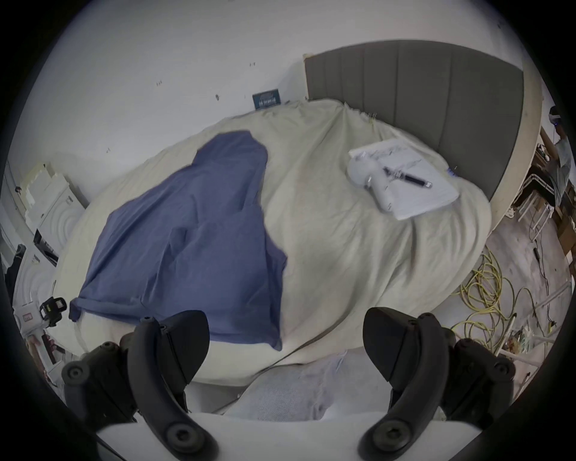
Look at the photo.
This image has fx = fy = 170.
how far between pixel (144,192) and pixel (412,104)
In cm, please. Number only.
84.7
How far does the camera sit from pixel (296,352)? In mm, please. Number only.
162
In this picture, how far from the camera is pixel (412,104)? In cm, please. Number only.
26.4
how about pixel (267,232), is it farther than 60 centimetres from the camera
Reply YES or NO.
NO
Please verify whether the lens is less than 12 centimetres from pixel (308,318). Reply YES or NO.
NO
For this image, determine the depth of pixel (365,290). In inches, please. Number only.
7.0
